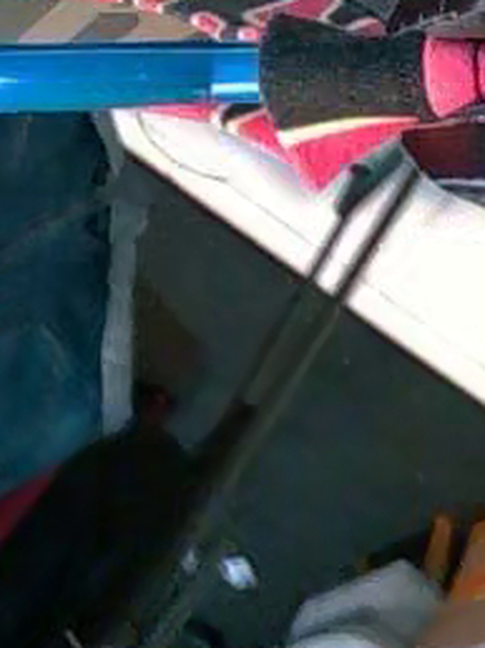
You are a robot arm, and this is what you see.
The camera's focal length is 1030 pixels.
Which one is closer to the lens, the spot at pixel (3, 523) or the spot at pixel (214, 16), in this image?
The spot at pixel (214, 16)
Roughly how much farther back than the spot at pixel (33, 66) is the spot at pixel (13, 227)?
Approx. 0.692 m
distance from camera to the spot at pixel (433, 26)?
Approx. 0.088 m
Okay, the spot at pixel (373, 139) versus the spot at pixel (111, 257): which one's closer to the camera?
The spot at pixel (373, 139)
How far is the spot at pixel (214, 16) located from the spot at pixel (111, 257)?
Approx. 0.747 m
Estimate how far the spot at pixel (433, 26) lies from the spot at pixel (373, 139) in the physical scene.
Approx. 0.014 m
